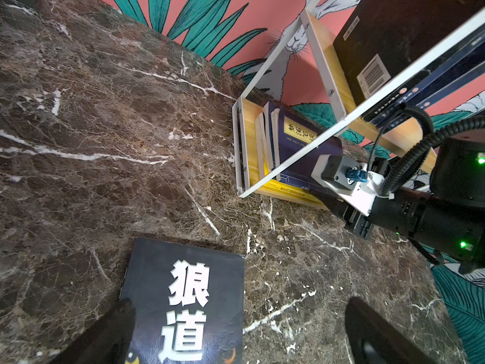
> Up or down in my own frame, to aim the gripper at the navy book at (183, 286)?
Down
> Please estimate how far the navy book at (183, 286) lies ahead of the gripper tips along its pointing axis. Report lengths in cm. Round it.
12 cm
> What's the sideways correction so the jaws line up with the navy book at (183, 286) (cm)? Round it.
6 cm left
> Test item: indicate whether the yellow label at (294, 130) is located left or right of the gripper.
Right
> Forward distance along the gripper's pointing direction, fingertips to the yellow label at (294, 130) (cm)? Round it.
34 cm
